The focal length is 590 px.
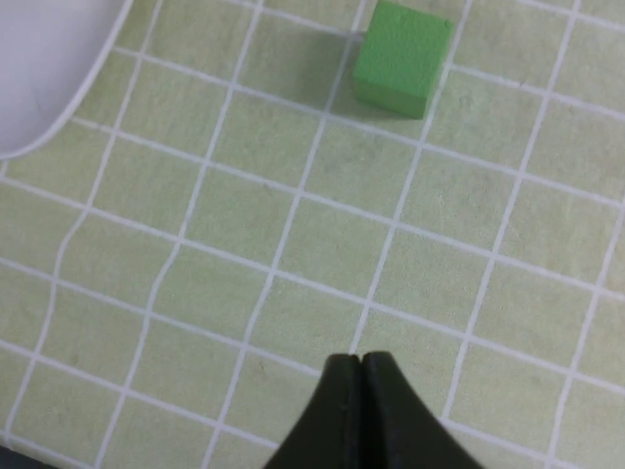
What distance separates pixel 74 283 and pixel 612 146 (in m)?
0.268

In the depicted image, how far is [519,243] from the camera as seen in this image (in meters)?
0.275

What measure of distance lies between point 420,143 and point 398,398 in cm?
21.1

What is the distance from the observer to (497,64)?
28.5 cm

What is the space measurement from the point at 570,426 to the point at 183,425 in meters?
0.179

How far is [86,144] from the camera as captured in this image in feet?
0.992

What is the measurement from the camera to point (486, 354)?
272mm

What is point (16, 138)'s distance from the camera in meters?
0.299

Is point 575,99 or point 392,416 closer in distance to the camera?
point 392,416

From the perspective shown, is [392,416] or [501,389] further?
[501,389]

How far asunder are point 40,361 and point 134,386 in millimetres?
50

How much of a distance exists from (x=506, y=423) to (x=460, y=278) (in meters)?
0.069

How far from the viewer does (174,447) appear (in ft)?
0.926

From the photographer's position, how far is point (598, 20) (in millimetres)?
282

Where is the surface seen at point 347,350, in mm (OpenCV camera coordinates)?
(17, 55, 278)

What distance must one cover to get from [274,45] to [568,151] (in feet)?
0.497

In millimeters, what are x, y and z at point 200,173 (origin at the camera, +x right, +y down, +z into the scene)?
(-56, -30, 295)

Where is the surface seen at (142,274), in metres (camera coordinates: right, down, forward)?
(-0.084, 0.020, 0.293)

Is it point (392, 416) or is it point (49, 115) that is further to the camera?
point (49, 115)

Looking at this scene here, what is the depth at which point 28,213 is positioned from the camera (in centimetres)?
30.2

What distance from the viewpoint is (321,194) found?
28.7cm
